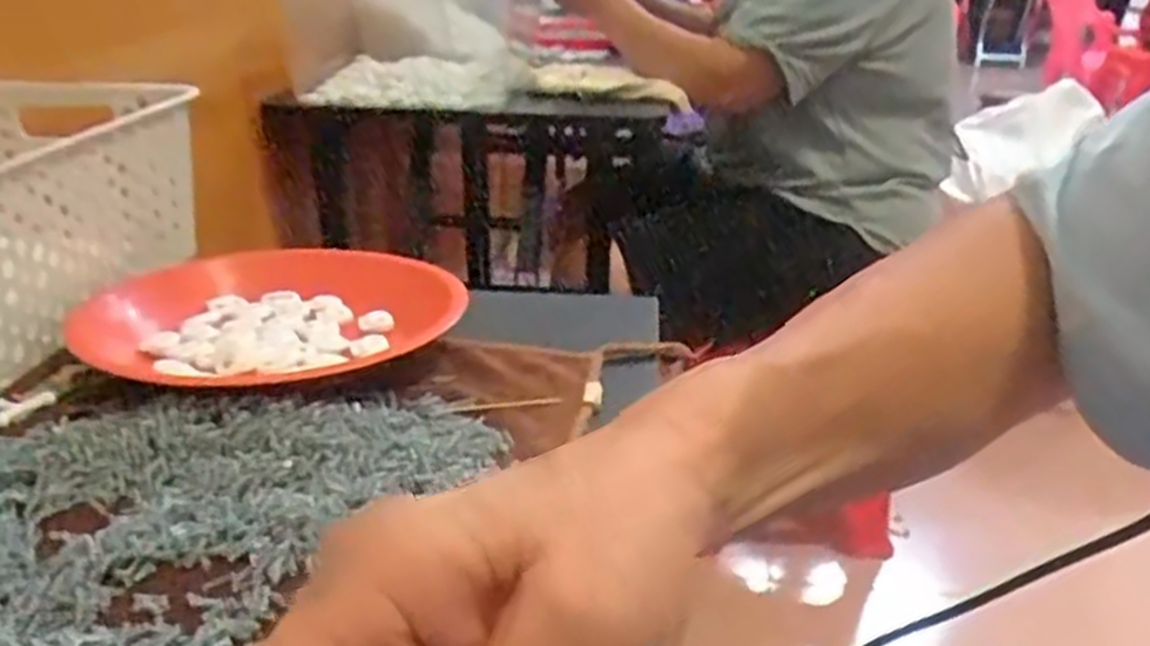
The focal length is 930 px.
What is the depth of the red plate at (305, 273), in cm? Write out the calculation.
Edge pixels: (63, 331), (468, 297)
True size ≈ 22.6 cm
Size in the image = √((468 - 63)² + (331 - 297)²) = 406 px
Distance = focal length · true size / size in the image = 930 · 22.6 / 406 = 51.8 cm
